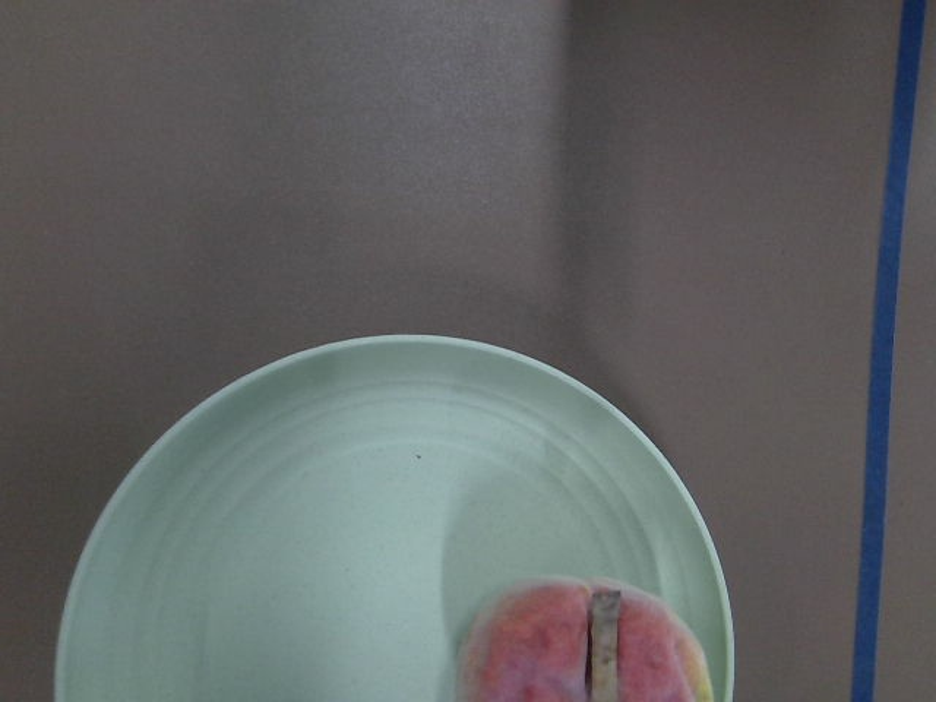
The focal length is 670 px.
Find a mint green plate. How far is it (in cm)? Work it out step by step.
Position in the image: (307, 544)
Opposite edges: (101, 519), (701, 519)
Apparent size = 701 - 101 = 600 px
Actual size ≈ 20.2 cm
Depth = focal length * actual size / apparent size = 670 * 20.2 / 600 = 22.6 cm
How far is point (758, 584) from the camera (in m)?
0.273
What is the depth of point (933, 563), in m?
0.282
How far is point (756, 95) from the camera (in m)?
0.278
